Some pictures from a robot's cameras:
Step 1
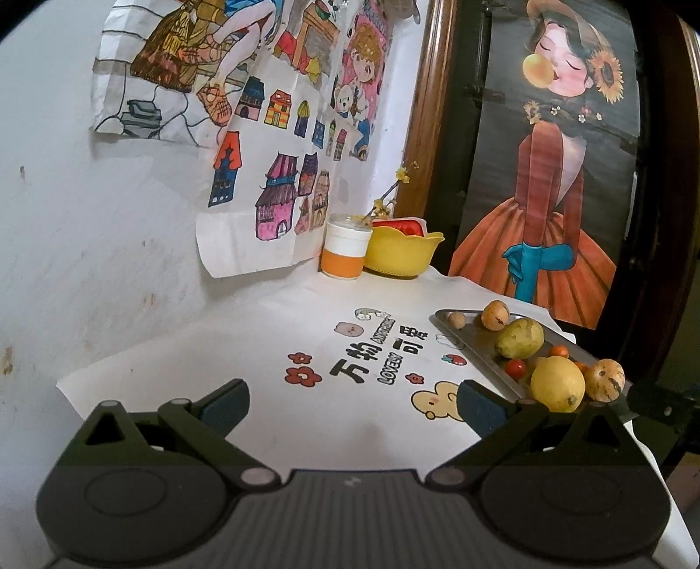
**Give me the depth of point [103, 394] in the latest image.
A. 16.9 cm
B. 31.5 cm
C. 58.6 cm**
A.

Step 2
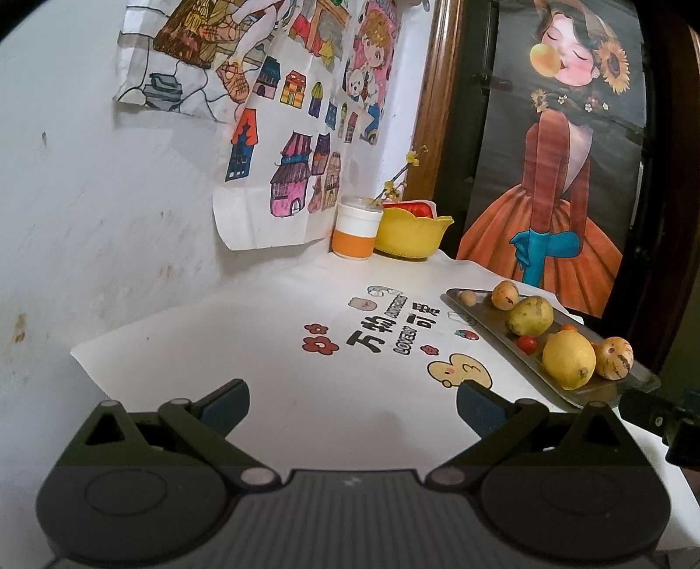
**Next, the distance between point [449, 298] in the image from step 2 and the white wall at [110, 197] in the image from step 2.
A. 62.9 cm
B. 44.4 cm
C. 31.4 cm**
B.

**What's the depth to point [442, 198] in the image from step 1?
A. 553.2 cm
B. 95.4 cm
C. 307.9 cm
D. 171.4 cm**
B.

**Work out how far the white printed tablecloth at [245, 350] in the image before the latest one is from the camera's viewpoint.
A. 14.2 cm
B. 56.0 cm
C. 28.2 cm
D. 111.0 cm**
C.

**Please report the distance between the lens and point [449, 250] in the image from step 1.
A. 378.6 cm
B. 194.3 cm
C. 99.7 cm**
C.

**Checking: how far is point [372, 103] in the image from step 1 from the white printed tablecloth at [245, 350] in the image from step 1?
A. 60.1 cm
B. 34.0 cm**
A.

